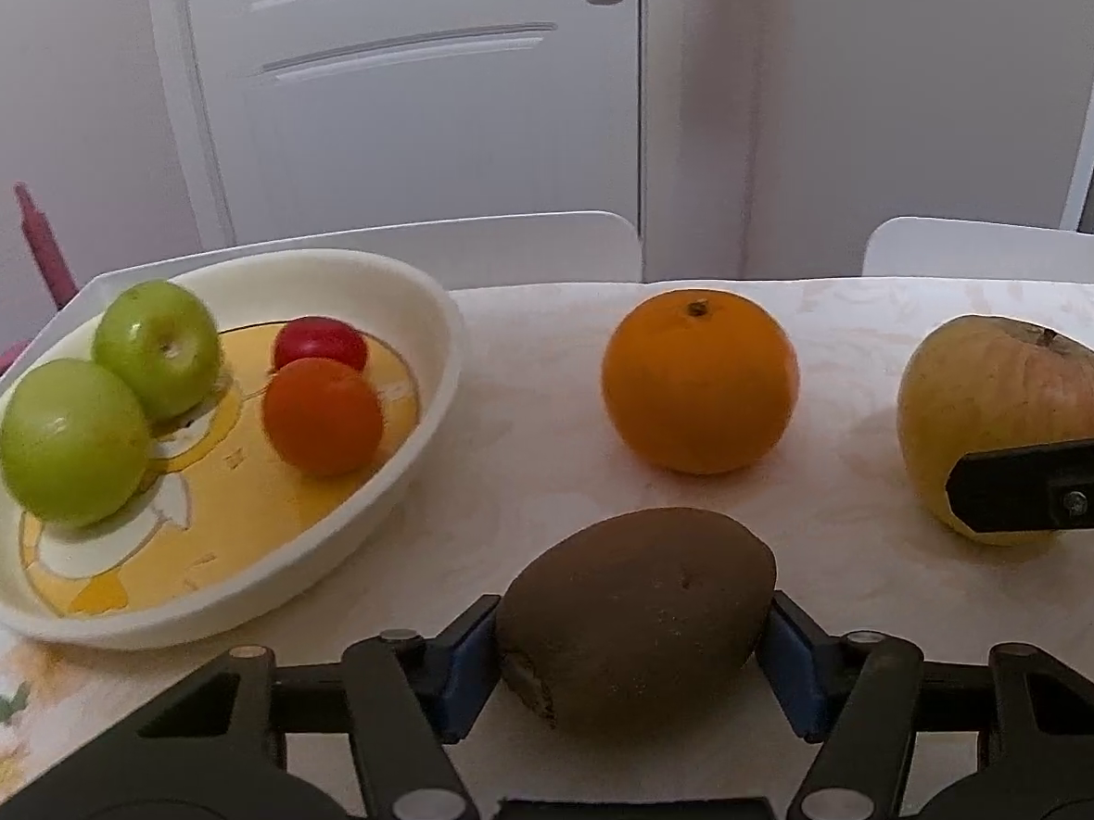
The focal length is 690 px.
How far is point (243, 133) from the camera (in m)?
0.97
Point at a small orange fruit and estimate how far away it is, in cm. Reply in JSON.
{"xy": [324, 417], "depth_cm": 18.7}
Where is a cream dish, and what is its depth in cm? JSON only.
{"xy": [209, 598], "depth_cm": 13.3}
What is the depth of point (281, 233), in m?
1.11
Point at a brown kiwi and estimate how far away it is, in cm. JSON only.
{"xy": [635, 621], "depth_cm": 12.4}
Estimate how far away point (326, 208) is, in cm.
109.8
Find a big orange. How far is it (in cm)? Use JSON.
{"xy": [700, 382], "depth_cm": 18.9}
